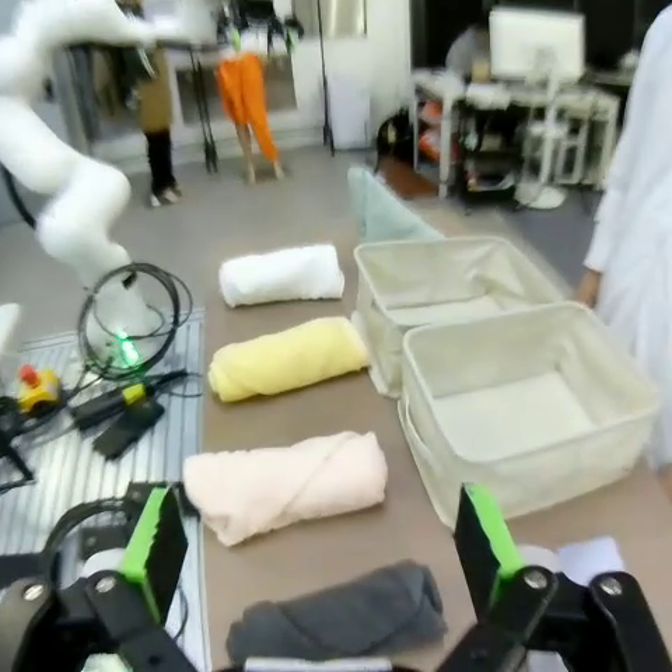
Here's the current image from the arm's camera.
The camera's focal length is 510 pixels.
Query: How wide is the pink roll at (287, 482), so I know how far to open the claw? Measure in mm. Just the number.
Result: 90
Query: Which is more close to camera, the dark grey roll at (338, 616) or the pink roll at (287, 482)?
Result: dark grey roll
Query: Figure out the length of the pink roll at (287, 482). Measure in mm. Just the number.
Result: 226
